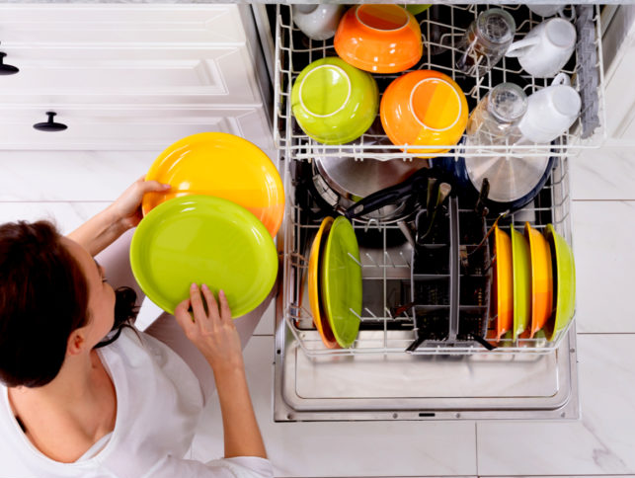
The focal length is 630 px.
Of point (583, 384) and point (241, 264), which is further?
point (583, 384)

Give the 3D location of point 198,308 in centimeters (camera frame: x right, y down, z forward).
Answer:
(-20, 12, 107)

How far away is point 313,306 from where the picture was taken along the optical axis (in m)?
1.06

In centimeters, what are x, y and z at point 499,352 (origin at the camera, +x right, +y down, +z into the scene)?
(35, 22, 123)

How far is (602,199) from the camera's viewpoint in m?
1.73

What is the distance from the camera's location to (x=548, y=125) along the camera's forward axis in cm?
93

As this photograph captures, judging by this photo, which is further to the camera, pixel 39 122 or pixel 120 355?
pixel 39 122

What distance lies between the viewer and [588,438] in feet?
5.36

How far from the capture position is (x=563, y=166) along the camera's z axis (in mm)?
1139

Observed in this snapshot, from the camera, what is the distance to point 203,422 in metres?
1.62

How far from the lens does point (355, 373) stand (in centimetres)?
126

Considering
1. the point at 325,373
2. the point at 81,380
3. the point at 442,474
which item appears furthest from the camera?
the point at 442,474

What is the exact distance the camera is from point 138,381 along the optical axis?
41.7 inches

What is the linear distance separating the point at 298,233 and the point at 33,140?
2.85 feet

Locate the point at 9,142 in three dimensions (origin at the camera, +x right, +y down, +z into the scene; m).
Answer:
(-0.80, -0.25, 1.61)

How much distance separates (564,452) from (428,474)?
1.17 feet

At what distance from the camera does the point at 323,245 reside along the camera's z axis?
1075mm

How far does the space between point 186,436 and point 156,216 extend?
41 centimetres

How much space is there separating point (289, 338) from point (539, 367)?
493 millimetres

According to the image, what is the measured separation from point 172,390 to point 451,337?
0.50 metres

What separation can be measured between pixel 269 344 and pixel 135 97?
0.72m

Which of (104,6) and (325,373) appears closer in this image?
(104,6)

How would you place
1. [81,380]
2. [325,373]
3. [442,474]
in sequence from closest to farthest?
[81,380] → [325,373] → [442,474]
